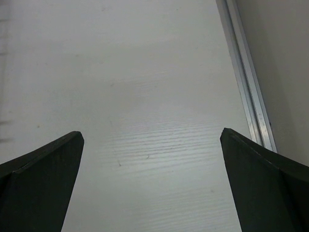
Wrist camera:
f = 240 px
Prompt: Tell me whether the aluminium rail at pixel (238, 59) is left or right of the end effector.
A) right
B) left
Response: A) right

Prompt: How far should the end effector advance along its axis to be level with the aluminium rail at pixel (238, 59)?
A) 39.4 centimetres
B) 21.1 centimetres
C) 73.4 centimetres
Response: B) 21.1 centimetres

